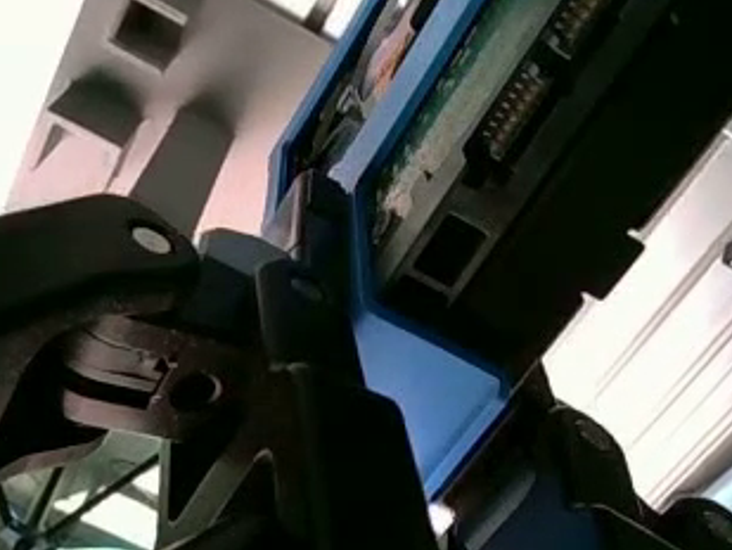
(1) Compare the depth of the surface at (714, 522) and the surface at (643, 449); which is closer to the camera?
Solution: Going with the surface at (714, 522).
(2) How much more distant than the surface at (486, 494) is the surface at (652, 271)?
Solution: My estimate is 0.379 m.
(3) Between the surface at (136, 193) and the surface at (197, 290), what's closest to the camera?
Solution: the surface at (197, 290)
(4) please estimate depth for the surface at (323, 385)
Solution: It's 0.096 m away.
